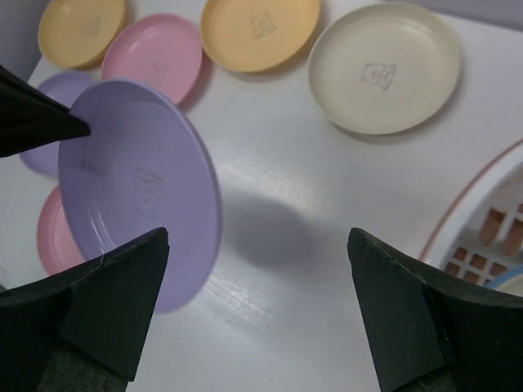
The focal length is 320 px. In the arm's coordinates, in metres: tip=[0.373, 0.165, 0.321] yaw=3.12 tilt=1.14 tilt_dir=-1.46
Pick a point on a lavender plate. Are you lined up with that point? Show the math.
Lavender plate: at (135, 177)
Spot straight below the gripper: (327, 260)
Error right in the picture ≈ -0.148 m
Error up in the picture ≈ 0.066 m
Picture right, in the arm's axes = (cos(yaw), sin(yaw)) = (cos(3.12), sin(3.12)) = (-1.000, 0.022)
Picture up, in the arm's axes = (-sin(yaw), cos(yaw)) = (-0.022, -1.000)
Move = error right × picture right + error up × picture up = -0.148 × (-1.000, 0.022) + 0.066 × (-0.022, -1.000) = (0.147, -0.069) m
Target = tip + move = (0.373, 0.165) + (0.147, -0.069) = (0.520, 0.096) m
Distance to move = √(0.147² + (-0.069)²) = 0.162 m
Lined up (within 0.02 m)? 0.162 ≥ 0.02, so no
